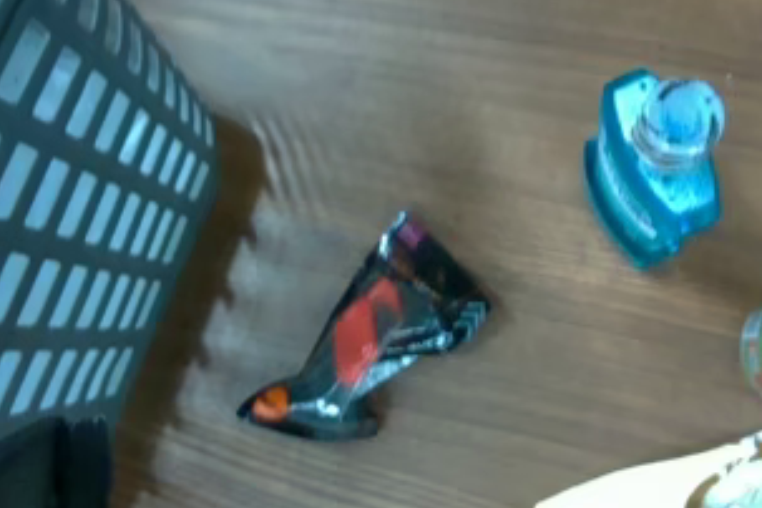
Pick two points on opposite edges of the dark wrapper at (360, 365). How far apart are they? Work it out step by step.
True size ≈ 12.2 cm
Endpoints: (303, 435), (450, 257)
Size in pixels = √((450 - 303)² + (435 - 257)²) = 231 px
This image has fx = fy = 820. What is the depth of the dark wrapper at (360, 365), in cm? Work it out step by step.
Depth = focal length × true size / size in pixels = 820 × 12.2 / 231 = 43.3 cm
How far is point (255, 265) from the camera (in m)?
0.48
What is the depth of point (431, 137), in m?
0.49
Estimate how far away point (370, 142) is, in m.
0.49
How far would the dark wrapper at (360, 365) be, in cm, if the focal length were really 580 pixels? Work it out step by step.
Depth = focal length × true size / size in pixels = 580 × 12.2 / 231 = 30.6 cm
